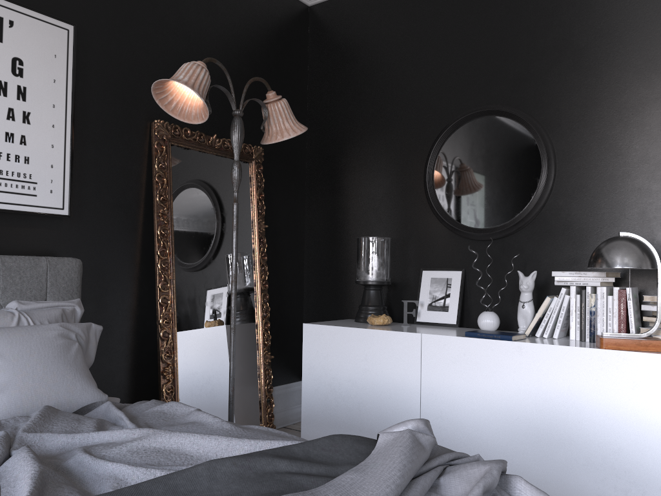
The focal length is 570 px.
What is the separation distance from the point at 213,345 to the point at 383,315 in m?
1.17

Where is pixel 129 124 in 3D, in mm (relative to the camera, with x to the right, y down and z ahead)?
(-1232, -824, 3507)

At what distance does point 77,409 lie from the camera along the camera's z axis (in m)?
2.34

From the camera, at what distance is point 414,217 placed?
4248mm

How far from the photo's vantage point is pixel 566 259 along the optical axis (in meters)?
3.60

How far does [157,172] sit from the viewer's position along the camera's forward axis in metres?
3.60

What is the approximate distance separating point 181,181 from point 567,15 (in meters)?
2.69

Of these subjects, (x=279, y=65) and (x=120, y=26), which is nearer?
(x=120, y=26)

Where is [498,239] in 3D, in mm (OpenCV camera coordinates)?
(1131, -136, 3863)

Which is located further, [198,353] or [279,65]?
[279,65]

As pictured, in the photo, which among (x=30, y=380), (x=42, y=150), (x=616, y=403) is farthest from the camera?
(x=42, y=150)

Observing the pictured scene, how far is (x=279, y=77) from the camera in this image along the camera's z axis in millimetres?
4611

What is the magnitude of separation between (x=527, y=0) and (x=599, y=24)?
1.70 ft

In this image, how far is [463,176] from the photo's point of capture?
3.99m

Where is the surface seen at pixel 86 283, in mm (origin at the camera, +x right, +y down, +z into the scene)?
(-1400, 136, 3279)

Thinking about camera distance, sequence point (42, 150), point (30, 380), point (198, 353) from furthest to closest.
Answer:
point (198, 353) → point (42, 150) → point (30, 380)

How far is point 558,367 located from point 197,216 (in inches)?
94.7

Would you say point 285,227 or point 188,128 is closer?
point 188,128

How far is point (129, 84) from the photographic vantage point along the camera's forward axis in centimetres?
351

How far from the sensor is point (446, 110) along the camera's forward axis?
4.12m

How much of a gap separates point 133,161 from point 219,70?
1.02 m

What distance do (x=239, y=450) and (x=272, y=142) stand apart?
2.22 meters

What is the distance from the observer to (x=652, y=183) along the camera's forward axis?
332 centimetres
